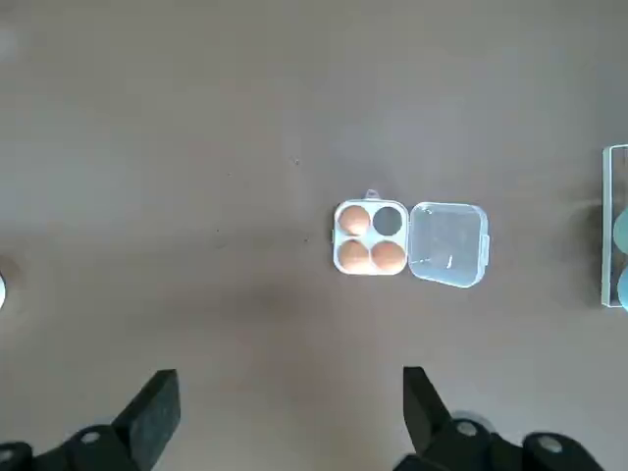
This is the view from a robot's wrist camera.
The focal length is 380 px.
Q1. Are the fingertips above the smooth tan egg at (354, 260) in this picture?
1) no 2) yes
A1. 1

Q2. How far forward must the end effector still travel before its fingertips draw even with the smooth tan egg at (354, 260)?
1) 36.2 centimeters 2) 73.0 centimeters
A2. 1

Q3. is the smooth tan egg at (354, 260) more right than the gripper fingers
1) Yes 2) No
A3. 1

